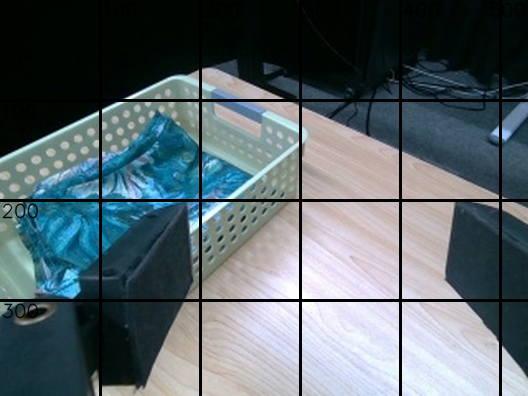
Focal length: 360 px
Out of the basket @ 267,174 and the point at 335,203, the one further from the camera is the point at 335,203.
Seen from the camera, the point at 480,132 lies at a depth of 1.53 meters.
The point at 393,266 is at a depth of 0.34 meters.
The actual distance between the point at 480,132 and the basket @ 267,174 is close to 1.56 meters.
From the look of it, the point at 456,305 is 0.31 meters from the camera.
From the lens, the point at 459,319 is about 0.30 meters away.
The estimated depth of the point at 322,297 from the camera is 0.32 meters.
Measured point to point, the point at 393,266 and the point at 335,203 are 0.10 meters apart.
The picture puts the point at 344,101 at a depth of 1.78 meters.
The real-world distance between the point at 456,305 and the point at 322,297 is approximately 0.12 meters.
